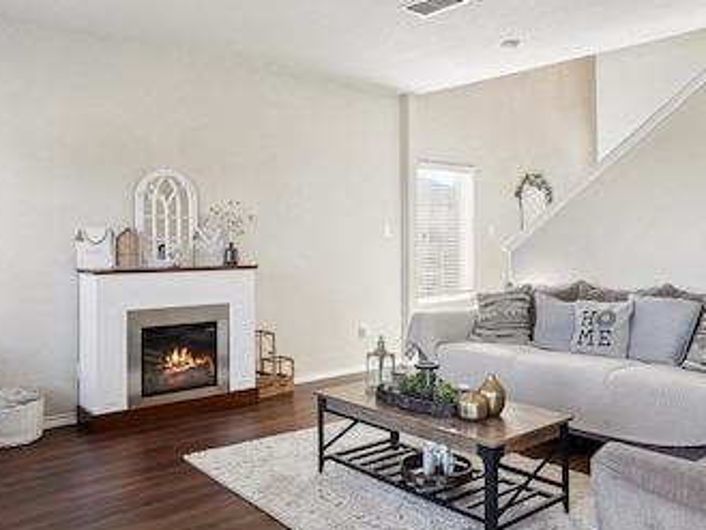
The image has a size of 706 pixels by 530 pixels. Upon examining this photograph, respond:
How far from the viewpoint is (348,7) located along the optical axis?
405 cm

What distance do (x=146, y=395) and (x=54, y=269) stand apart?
1061mm

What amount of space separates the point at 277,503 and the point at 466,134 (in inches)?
200

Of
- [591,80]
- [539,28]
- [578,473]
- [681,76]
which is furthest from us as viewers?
[591,80]

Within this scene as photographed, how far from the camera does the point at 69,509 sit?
3.20 metres

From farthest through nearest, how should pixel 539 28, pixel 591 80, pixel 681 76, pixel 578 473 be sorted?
pixel 591 80 → pixel 681 76 → pixel 539 28 → pixel 578 473

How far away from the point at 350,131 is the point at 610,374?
332 centimetres

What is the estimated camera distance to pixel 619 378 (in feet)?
12.5

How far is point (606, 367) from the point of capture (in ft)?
13.0

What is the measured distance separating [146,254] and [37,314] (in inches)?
32.8

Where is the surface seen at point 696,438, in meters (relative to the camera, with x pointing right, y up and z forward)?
(1.77, -0.89, 3.49)

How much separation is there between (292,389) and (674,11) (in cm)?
387

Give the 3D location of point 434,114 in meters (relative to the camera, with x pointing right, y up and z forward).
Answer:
(0.84, 1.56, 6.93)

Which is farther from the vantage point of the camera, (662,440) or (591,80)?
(591,80)

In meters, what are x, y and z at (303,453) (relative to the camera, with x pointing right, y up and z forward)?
(-0.28, -1.07, 3.89)

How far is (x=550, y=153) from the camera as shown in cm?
824

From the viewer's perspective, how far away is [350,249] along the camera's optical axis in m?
6.23

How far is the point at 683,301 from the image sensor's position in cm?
412

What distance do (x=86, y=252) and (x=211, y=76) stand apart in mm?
1689

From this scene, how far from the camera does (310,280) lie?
5.96m

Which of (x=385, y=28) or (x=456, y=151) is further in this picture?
(x=456, y=151)

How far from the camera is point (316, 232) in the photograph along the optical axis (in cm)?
598

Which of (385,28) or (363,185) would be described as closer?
(385,28)
